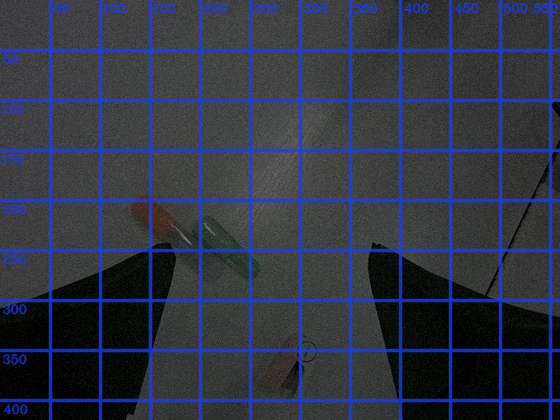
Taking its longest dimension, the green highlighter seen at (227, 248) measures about 0.08 meters.
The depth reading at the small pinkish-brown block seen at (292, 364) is 0.35 meters.
